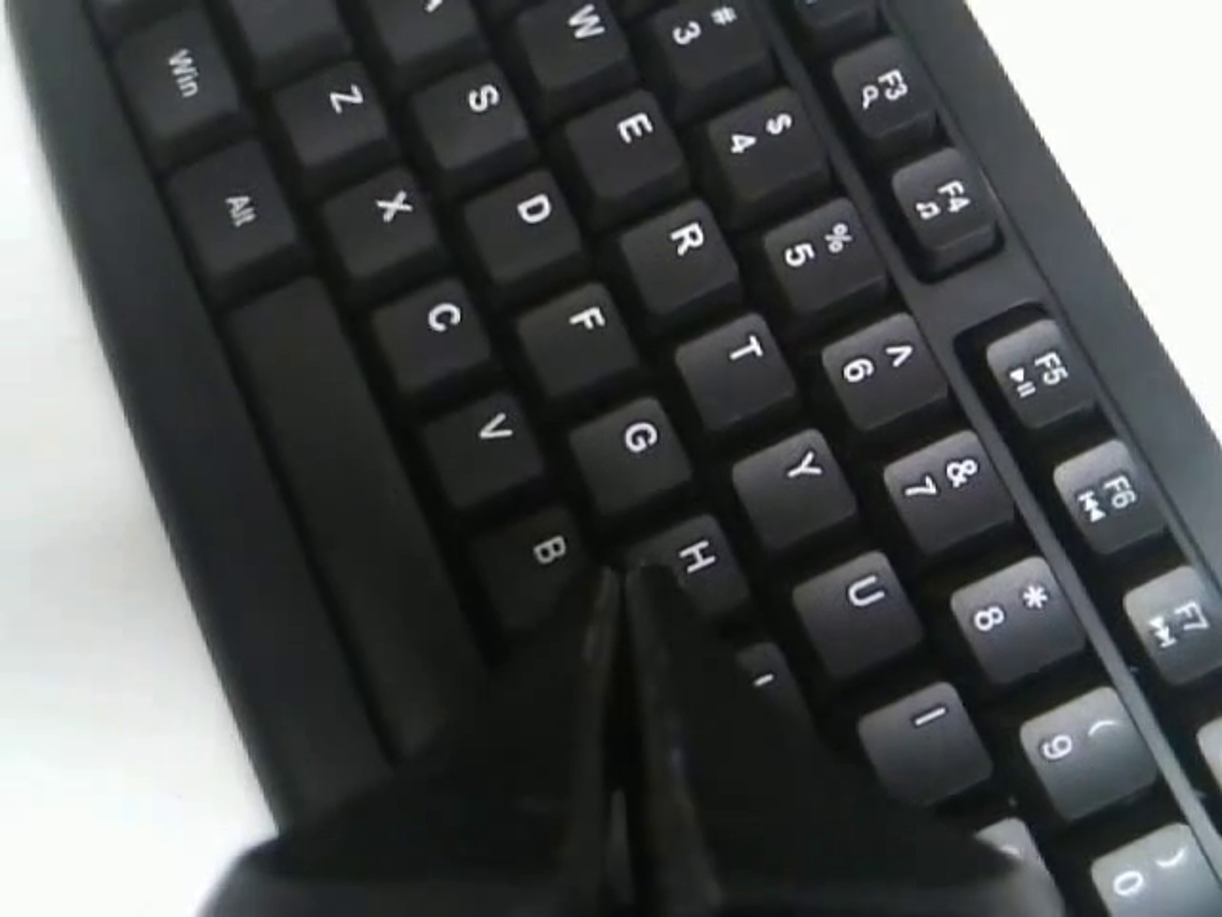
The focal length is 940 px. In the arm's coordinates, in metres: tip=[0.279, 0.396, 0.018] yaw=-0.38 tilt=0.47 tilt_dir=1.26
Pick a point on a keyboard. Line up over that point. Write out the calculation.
Keyboard: at (493, 297)
Spot straight below the gripper: (621, 670)
Error right in the picture ≈ -0.019 m
Error up in the picture ≈ 0.054 m
Picture right, in the arm's axes = (cos(yaw), sin(yaw)) = (cos(-0.38), sin(-0.38)) = (0.929, -0.371)
Picture up, in the arm's axes = (-sin(yaw), cos(yaw)) = (0.371, 0.929)
Move = error right × picture right + error up × picture up = -0.019 × (0.929, -0.371) + 0.054 × (0.371, 0.929) = (0.002, 0.057) m
New position = tip + move = (0.279, 0.396) + (0.002, 0.057) = (0.281, 0.453) m
Distance to move = √(0.002² + 0.057²) = 0.057 m
Already lined up (within 0.02 m)? 0.057 ≥ 0.02, so no
